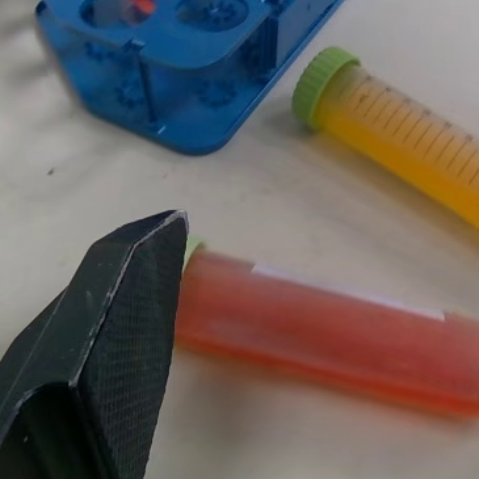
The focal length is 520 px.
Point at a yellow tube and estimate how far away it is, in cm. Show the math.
Location: (345, 103)
Opposite edges: (411, 184), (451, 123)
Span in pixels = √((451 − 411)² + (184 − 123)²) = 73 px
Actual span ≈ 2.8 cm
Distance = focal length × actual span / span in pixels = 520 × 2.8 / 73 = 19.9 cm
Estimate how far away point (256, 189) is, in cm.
19.8
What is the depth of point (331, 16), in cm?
26.7
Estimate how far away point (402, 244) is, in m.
0.18
